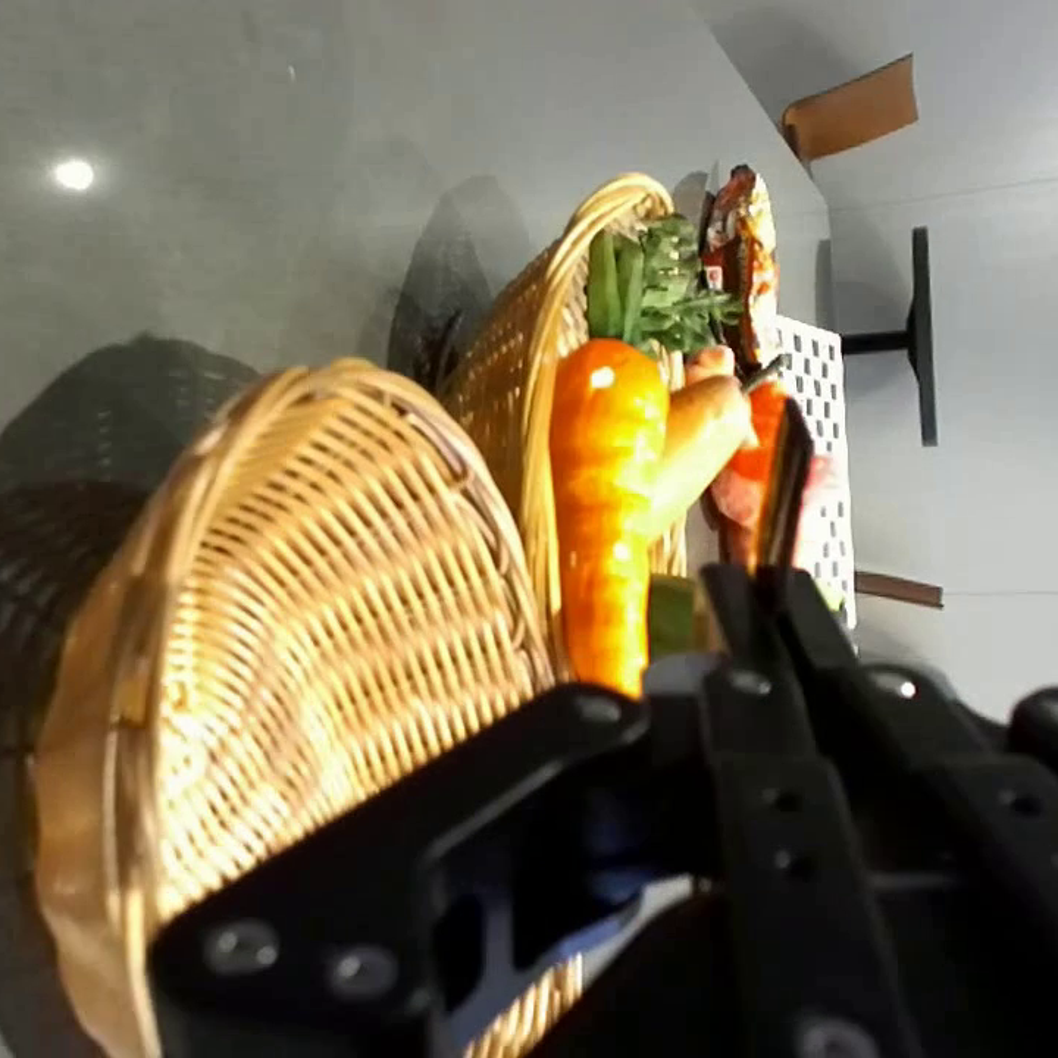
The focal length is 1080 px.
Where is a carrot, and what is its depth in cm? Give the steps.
Position in the image: (610, 391)
Opposite edges: (556, 511), (647, 518)
Span in the image = √((647 - 556)² + (518 - 511)²) = 91 px
Actual span ≈ 2.7 cm
Depth = focal length · actual span / span in the image = 1080 · 2.7 / 91 = 32.0 cm
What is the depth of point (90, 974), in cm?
18.0
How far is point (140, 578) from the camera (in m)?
0.165
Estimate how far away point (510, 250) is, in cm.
45.0
